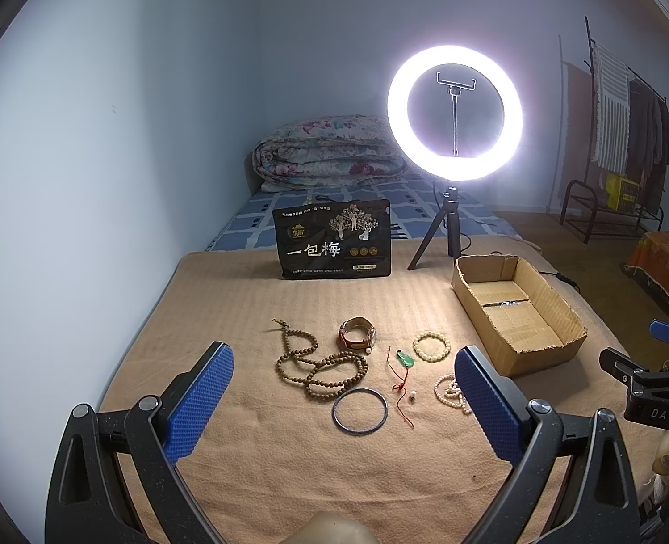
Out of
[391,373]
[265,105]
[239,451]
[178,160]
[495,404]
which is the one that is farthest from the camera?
[265,105]

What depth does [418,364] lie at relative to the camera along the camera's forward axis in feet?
1.253

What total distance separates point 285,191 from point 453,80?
3.170 feet

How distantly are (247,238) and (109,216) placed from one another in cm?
46.5

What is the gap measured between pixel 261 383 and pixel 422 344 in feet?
0.834

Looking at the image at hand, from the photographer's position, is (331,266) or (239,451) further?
(331,266)

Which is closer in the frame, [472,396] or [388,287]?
[472,396]

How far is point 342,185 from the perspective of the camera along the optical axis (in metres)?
1.235

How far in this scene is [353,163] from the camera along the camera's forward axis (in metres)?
1.195

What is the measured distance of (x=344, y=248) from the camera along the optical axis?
1.868 feet

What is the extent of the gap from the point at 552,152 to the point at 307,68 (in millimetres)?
1921

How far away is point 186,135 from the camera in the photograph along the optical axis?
64.5 centimetres

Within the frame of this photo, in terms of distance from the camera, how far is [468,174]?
45.8 centimetres

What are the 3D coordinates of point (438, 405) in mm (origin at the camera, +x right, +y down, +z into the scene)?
(137, 177, 316)

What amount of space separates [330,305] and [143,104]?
2.042ft

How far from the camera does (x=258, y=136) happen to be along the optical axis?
4.381ft

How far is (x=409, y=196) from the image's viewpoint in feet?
3.546

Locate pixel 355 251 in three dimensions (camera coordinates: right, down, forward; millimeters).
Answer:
(43, -43, 569)

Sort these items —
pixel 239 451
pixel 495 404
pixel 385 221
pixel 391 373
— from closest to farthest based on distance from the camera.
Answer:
pixel 495 404, pixel 239 451, pixel 391 373, pixel 385 221

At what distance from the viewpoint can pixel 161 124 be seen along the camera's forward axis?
0.516 meters

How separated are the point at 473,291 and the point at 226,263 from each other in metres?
0.575

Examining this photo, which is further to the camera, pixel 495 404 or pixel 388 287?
pixel 388 287

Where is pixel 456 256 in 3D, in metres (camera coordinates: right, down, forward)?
(0.251, -0.032, 0.530)
